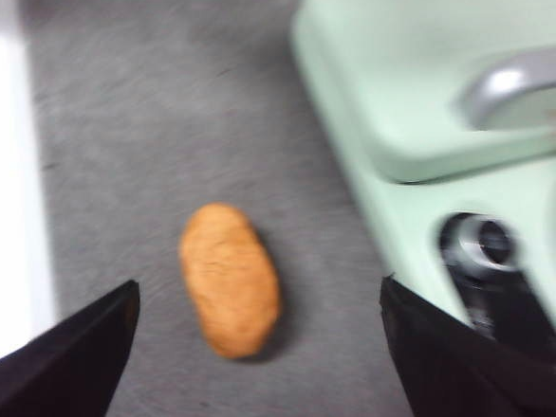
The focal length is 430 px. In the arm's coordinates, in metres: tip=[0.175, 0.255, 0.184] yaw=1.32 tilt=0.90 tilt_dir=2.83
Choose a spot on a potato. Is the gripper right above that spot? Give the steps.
Potato: pixel (230, 279)
Going straight down, the gripper lands at: (237, 370)
Gap right in the picture ≈ -0.009 m
Gap up in the picture ≈ 0.042 m
Picture right, in the arm's axes = (cos(yaw), sin(yaw)) = (cos(1.32), sin(1.32)) = (0.248, 0.969)
Picture up, in the arm's axes = (-sin(yaw), cos(yaw)) = (-0.969, 0.248)
Move = gap right · picture right + gap up · picture up = -0.009 · (0.248, 0.969) + 0.042 · (-0.969, 0.248) = (-0.043, 0.002) m
New position = tip + move = (0.175, 0.255) + (-0.043, 0.002) = (0.132, 0.257) m
Distance to move = √((-0.043)² + 0.002²) = 0.043 m
Lined up (within 0.02 m)? 0.043 ≥ 0.02, so no
